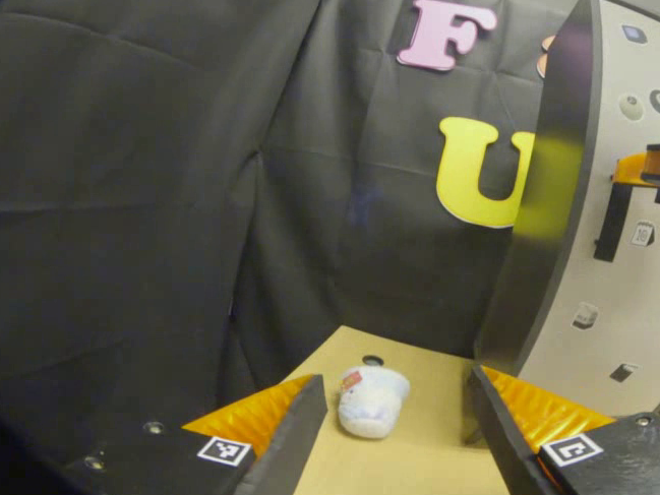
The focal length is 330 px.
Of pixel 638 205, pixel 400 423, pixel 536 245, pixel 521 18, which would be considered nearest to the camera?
pixel 638 205

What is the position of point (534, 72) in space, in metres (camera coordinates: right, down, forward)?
(0.607, -0.611, 0.712)

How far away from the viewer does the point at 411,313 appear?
922mm

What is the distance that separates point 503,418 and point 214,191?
84.9 centimetres

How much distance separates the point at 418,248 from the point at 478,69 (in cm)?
65.3

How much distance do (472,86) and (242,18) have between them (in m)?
0.722

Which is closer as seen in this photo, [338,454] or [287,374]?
[338,454]

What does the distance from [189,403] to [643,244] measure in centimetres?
120.9

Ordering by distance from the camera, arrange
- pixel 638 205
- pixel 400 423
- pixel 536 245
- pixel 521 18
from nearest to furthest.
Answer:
1. pixel 638 205
2. pixel 536 245
3. pixel 400 423
4. pixel 521 18

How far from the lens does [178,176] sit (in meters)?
0.720

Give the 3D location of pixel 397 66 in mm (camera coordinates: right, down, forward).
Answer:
(181, -626, 834)

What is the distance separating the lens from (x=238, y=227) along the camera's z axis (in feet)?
2.989

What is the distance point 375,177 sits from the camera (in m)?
0.882

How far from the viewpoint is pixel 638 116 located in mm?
255

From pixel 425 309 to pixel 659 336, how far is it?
651mm

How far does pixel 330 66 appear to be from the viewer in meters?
0.872

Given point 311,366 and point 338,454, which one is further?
point 311,366

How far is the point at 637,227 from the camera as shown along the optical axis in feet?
0.961

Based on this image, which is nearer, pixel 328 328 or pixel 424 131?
pixel 424 131

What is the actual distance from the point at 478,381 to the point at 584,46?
563mm

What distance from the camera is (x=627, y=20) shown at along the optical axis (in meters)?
0.208

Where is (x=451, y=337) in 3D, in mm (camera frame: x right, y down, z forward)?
(350, 319, 897)

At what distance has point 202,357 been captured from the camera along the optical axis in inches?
35.31
